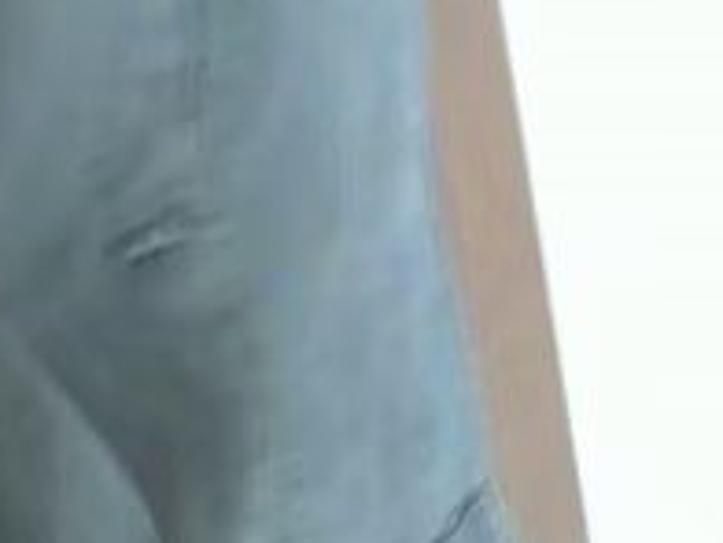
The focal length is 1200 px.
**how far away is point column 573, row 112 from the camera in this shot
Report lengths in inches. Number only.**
15.2

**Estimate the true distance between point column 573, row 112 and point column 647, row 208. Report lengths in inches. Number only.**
1.4

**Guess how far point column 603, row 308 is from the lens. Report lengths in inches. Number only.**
15.7

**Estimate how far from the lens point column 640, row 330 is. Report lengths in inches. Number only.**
15.7

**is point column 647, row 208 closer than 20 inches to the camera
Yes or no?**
Yes

